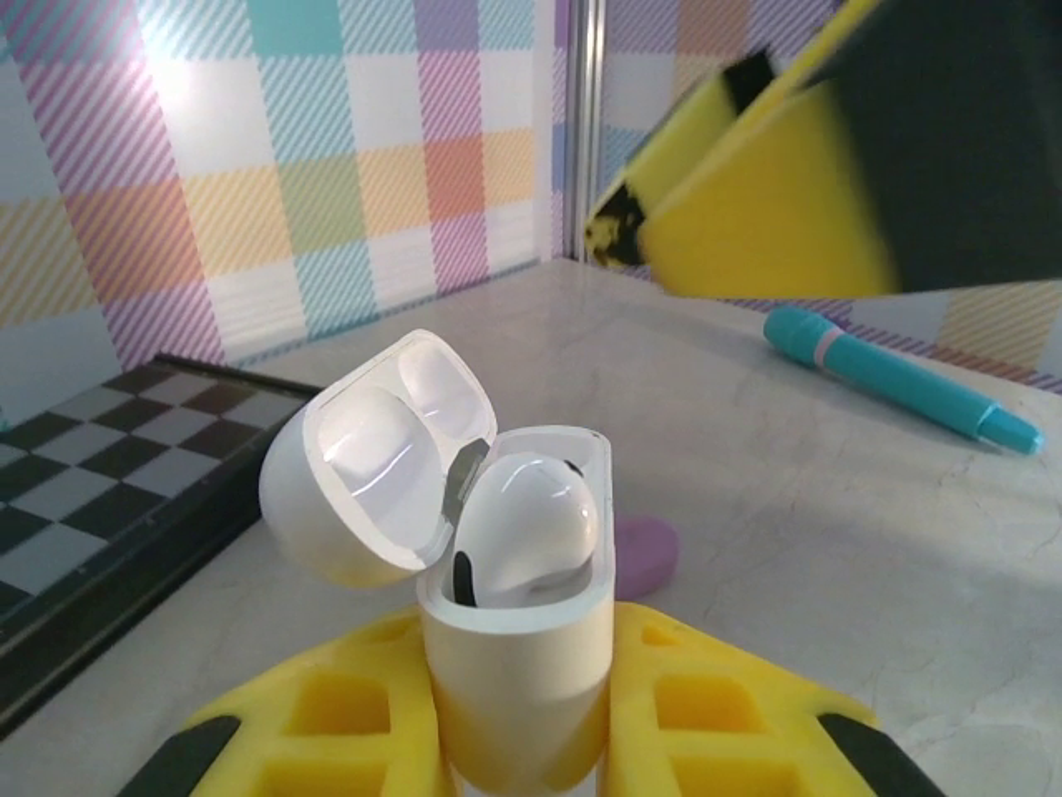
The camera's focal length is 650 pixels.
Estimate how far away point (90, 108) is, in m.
0.48
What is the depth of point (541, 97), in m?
0.82
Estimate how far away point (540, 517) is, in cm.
6.6
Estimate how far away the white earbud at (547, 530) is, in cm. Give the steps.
Real size ≈ 1.5 cm
Opposite edges: (457, 530), (598, 530)
Apparent size = 598 - 457 = 141 px
Distance from the camera = focal length * real size / apparent size = 650 * 1.5 / 141 = 6.9 cm
